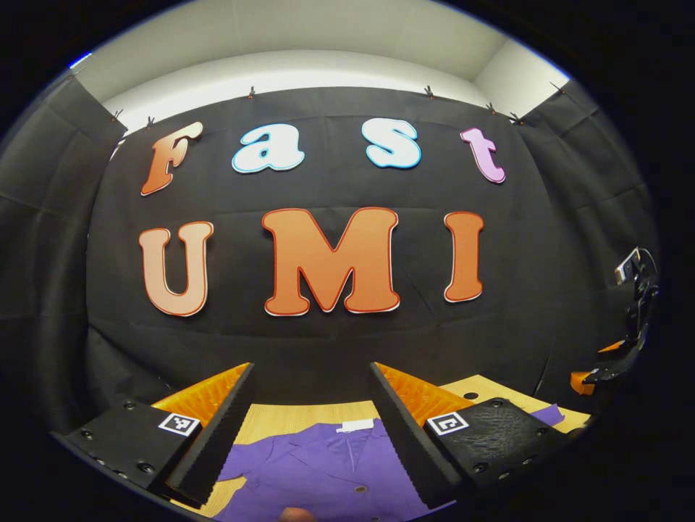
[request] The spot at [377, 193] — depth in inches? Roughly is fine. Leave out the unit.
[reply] 26
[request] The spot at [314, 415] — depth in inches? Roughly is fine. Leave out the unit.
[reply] 23
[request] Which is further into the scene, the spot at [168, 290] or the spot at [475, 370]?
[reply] spot at [475, 370]
